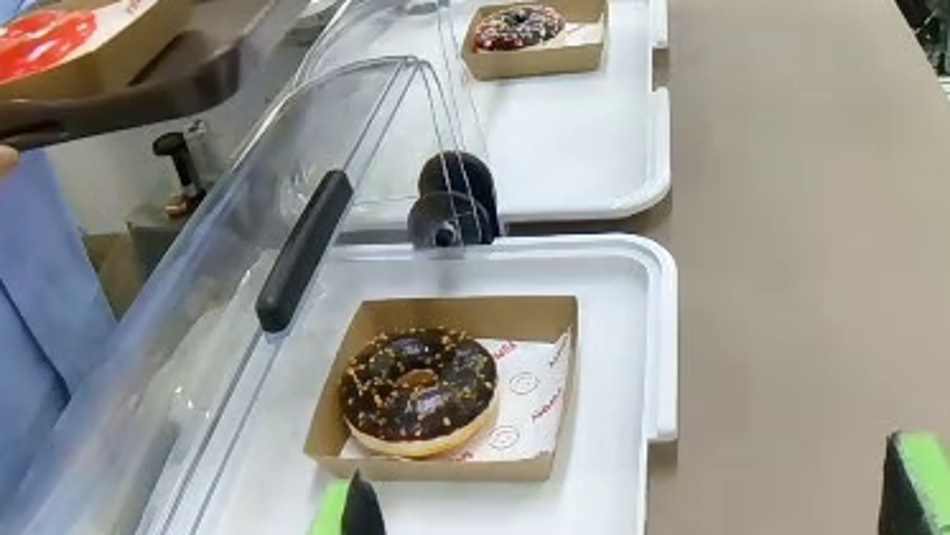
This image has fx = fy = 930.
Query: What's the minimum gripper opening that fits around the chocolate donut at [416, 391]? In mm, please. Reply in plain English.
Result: That'd be about 90 mm.
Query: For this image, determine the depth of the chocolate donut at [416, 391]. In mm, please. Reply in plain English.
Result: Maybe 519 mm.
